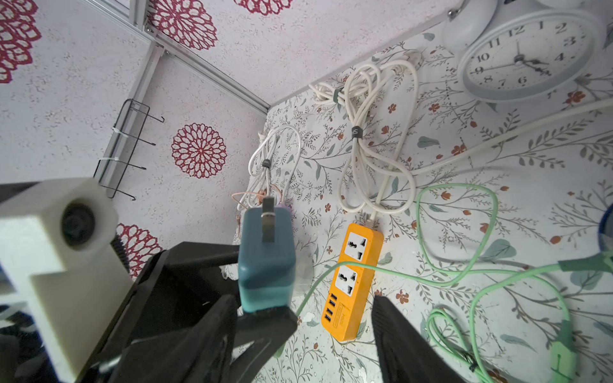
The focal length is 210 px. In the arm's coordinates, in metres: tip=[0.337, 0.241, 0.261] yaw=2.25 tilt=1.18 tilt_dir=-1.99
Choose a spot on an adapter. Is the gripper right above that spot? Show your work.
Adapter: at (348, 296)
Spot straight below the gripper: (468, 313)
Error right in the picture: about -0.142 m
Error up in the picture: about 0.020 m
Picture right, in the arm's axes = (cos(yaw), sin(yaw)) = (cos(2.25), sin(2.25)) = (-0.628, 0.778)
Picture up, in the arm's axes = (-sin(yaw), cos(yaw)) = (-0.778, -0.628)
Move = error right * picture right + error up * picture up = -0.142 * (-0.628, 0.778) + 0.020 * (-0.778, -0.628) = (0.074, -0.123) m
Goal = tip + move = (0.337, 0.241) + (0.074, -0.123) = (0.411, 0.118) m
Distance to move = sqrt(0.074^2 + (-0.123)^2) = 0.144 m
Lined up (within 0.02 m)? 0.144 >= 0.02, so no
